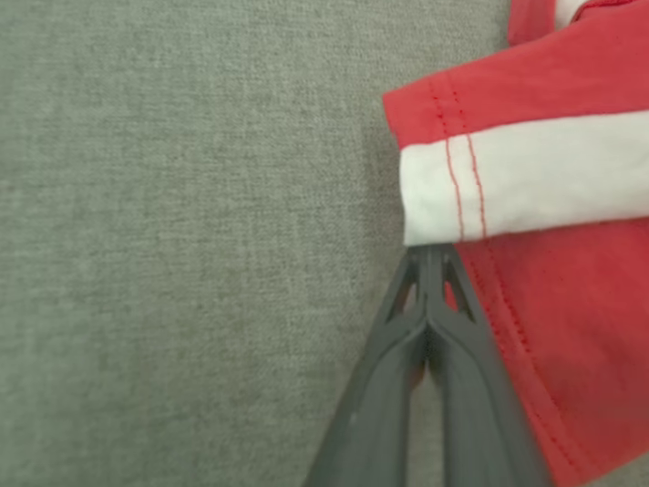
depth at point (298, 21): 5.3 inches
greater camera distance (point (546, 278), point (407, 80)): point (407, 80)
point (479, 215) depth value: 3.5 inches
camera-to-point (326, 390) distance: 4.0 inches
true distance point (326, 390) to point (479, 215): 2.0 inches
depth reading for point (208, 98): 4.8 inches
point (273, 15) depth estimate: 5.4 inches
